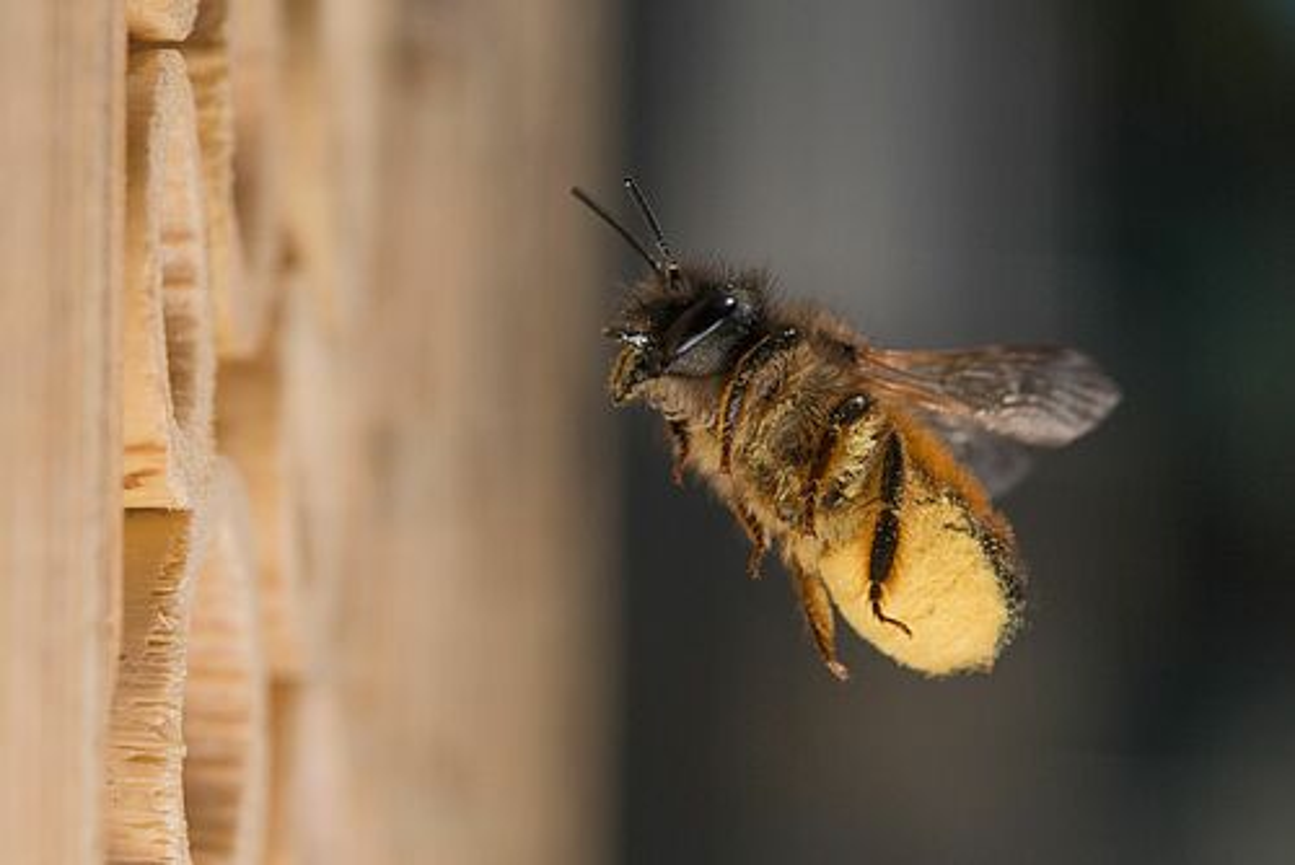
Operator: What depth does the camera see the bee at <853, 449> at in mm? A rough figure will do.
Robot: 72 mm
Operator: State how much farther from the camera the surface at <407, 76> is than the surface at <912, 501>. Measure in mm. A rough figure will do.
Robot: 29 mm
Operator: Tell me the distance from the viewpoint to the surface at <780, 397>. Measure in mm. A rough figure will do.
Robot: 72 mm
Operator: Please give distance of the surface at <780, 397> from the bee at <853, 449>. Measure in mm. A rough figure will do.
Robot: 2 mm
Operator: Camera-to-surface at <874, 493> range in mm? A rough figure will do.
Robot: 72 mm
